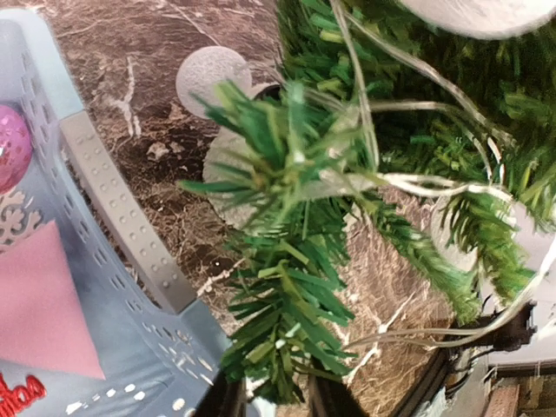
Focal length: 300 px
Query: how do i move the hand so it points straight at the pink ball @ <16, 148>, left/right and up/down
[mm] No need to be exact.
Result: Left 122 mm, then up 72 mm
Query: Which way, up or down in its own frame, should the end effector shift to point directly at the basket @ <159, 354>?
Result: Down
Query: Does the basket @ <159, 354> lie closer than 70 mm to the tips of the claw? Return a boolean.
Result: False
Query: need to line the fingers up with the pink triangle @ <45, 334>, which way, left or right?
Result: Left
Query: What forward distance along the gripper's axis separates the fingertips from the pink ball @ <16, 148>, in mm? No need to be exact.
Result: 42 mm
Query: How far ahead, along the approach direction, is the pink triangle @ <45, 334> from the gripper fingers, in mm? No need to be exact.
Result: 14 mm
